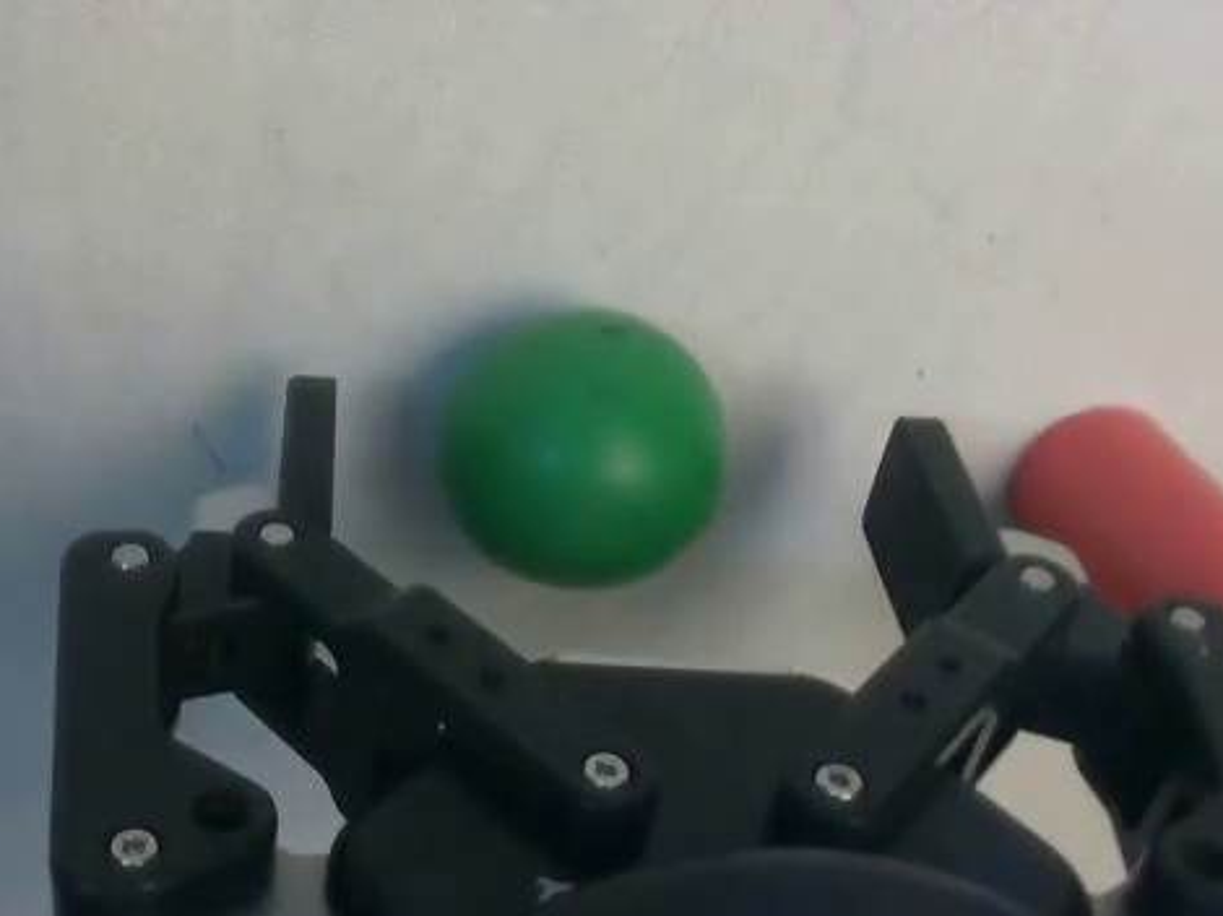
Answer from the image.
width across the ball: 4.3 centimetres.
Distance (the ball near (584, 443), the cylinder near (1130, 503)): 9.7 centimetres.
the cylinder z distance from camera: 25.9 centimetres.
